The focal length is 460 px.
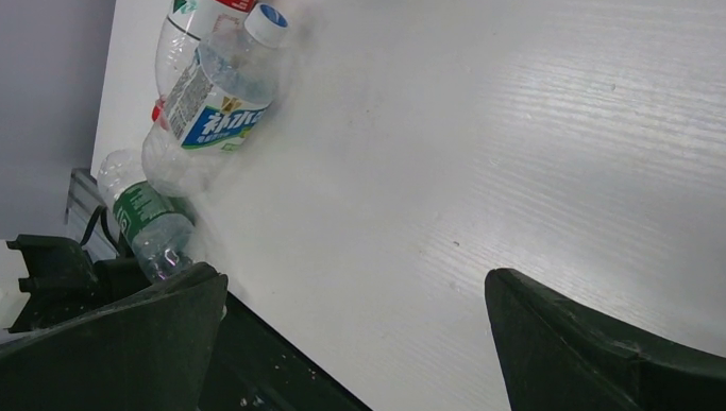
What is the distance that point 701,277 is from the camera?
21.5 centimetres

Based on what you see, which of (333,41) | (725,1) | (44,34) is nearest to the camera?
(725,1)

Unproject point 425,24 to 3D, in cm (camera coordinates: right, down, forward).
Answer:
(4.2, -12.1, 31.1)

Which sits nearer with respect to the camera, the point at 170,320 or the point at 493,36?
the point at 170,320

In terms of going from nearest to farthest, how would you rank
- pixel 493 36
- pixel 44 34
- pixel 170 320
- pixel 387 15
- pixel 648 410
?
pixel 648 410, pixel 170 320, pixel 493 36, pixel 387 15, pixel 44 34

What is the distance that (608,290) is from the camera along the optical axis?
24.0 cm

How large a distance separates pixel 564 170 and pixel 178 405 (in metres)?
0.224

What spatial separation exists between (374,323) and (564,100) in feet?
0.644

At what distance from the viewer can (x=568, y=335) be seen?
0.092 meters

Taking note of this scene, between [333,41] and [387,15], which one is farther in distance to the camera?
[333,41]

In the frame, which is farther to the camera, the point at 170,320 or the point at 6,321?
the point at 6,321

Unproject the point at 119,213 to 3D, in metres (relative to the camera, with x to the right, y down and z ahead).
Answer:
(-0.248, 0.009, 0.464)

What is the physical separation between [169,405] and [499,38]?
0.856 feet

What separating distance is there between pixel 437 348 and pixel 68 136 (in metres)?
0.632

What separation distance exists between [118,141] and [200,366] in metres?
0.563

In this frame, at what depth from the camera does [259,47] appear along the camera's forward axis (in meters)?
0.364

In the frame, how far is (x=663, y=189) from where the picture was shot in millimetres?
225

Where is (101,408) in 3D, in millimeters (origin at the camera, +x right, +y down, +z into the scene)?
(-46, 36, 79)

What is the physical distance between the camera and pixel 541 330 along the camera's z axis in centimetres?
10.5

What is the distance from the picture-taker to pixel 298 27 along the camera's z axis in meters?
0.389

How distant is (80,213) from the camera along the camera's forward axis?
0.680 m

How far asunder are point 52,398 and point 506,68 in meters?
0.271

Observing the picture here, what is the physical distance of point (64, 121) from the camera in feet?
2.146
